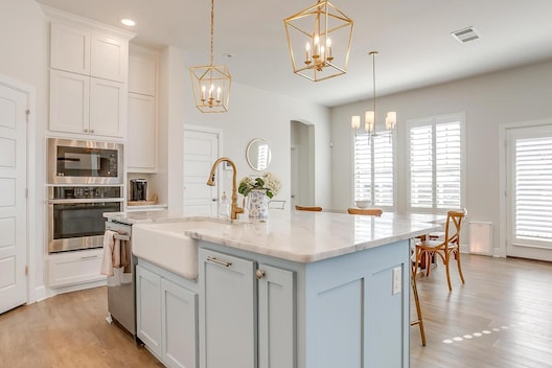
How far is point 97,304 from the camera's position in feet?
10.7

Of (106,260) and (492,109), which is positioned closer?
(106,260)

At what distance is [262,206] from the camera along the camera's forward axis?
224 centimetres

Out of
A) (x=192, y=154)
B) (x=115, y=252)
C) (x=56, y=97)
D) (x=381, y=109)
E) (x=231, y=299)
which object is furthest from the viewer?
(x=381, y=109)

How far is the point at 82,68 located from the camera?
3782mm

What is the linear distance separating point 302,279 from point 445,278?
372 cm

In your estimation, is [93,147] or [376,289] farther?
[93,147]

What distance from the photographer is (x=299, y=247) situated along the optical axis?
121 cm

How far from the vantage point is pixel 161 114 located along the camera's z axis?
15.0 ft

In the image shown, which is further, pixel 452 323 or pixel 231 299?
pixel 452 323

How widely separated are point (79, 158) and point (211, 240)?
9.70ft

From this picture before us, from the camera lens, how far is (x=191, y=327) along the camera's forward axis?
171cm

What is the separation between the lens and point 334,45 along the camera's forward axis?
4.36 meters

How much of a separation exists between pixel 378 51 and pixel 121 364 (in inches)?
180

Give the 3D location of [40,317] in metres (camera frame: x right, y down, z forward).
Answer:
(-2.13, 1.21, 2.97)

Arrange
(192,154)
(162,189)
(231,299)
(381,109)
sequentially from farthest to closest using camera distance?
(381,109)
(192,154)
(162,189)
(231,299)

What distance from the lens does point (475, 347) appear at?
2325 mm

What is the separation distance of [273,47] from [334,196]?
4.08 metres

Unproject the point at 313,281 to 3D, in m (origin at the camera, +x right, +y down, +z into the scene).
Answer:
(0.13, 0.35, 1.17)

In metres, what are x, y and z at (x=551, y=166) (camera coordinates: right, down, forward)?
(4.06, -0.25, 4.81)

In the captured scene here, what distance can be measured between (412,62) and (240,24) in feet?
8.80

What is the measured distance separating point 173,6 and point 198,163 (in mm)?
2416

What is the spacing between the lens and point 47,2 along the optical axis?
11.3 feet
